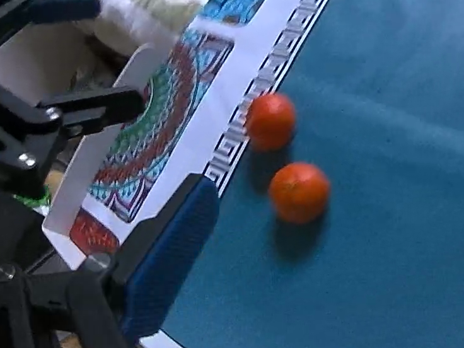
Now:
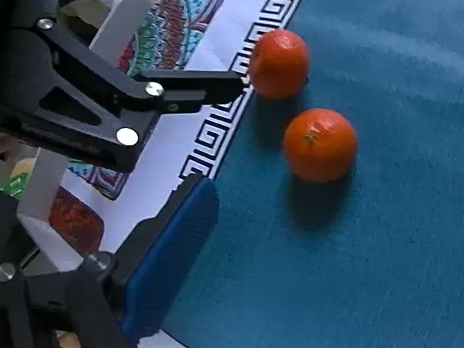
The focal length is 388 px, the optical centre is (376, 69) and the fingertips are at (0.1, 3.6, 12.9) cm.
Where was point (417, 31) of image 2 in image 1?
[389, 97]
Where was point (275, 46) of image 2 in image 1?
[266, 106]
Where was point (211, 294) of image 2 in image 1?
[204, 306]
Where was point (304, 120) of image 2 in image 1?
[289, 170]
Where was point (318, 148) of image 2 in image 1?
[298, 194]
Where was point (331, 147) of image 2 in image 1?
[309, 194]
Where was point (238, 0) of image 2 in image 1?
[240, 56]
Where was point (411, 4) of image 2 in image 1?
[387, 72]
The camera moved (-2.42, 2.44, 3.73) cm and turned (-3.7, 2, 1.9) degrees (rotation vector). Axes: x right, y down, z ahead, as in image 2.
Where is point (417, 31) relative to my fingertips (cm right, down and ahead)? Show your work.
Match in image 1: (389, 97)
Lens distortion: small
Corrected for the turn = (389, 97) rotated by (3.7, -2, -1.9) degrees = (376, 72)
Disparity in x = 376 - 417 = -41 px
Pixels from centre = 376 - 376 = 0 px
Depth = (focal length * move right - pixels from centre * move ahead) / disparity = (388 * (-2.42) - 0 * 3.73) / (-41) = (-938.96 - 0) / (-41) = -938.96 / (-41) = 22.9 cm
Right of the camera = (x - centre x) * depth / focal length = (417 - 376) * 22.9 / 388 = 2.4 cm
Down from the camera = (y - centre y) * depth / focal length = (31 - 69) * 22.9 / 388 = -2.2 cm
From the fingertips = (right, down, depth) - fingertips = (2.4, -2.2, 22.9) - (0.1, 3.6, 12.9) = (2.3, -5.8, 10.0) cm
Between the fingers? no
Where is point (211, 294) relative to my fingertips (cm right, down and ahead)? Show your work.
Match in image 1: (204, 306)
Lens distortion: too large to triangulate
Depth by eye ~ 17.0 cm
Right of the camera ~ -8.9 cm
Down from the camera ~ 12.2 cm
From the fingertips = (right, down, depth) - fingertips = (-8.9, 12.2, 17.0) - (0.1, 3.6, 12.9) = (-9.0, 8.6, 4.1) cm
Between the fingers? no
